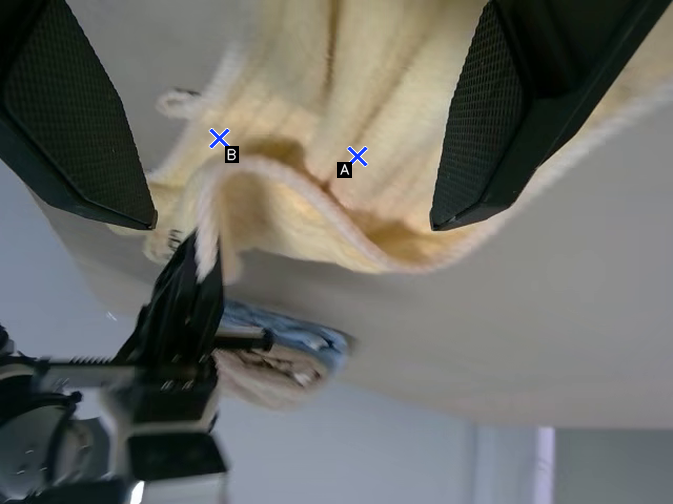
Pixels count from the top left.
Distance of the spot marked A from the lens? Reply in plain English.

That's 0.178 meters.

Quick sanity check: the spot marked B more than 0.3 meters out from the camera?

No.

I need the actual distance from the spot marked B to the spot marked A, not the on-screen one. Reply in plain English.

Approximately 0.072 meters.

